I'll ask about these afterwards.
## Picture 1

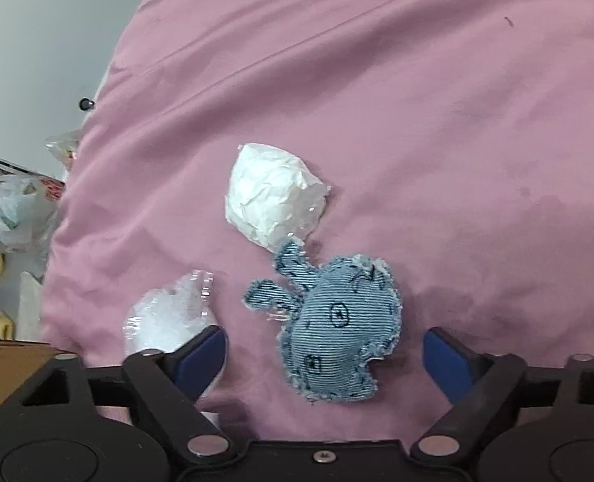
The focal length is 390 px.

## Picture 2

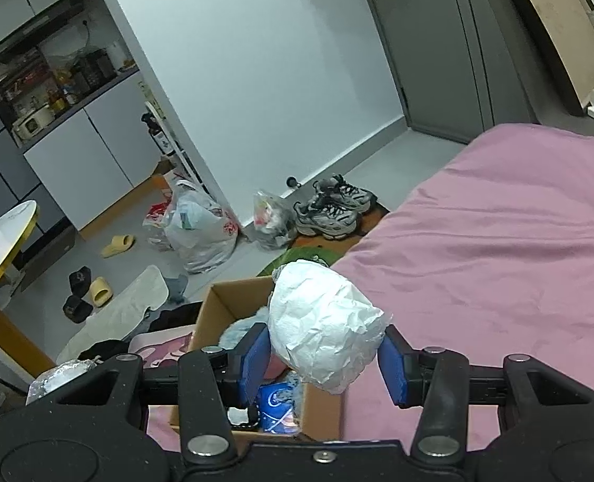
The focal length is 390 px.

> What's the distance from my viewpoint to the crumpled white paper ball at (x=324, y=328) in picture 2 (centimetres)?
Around 12 centimetres.
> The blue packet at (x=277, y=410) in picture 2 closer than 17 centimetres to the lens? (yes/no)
No.
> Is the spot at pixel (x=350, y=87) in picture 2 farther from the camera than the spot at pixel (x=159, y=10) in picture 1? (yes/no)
Yes.
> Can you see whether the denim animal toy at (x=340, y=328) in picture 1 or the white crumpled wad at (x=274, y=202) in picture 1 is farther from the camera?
The white crumpled wad.
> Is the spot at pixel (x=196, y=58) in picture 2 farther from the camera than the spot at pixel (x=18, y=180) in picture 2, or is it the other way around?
The spot at pixel (x=18, y=180) in picture 2.
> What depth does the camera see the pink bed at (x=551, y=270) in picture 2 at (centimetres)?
Around 40 centimetres.
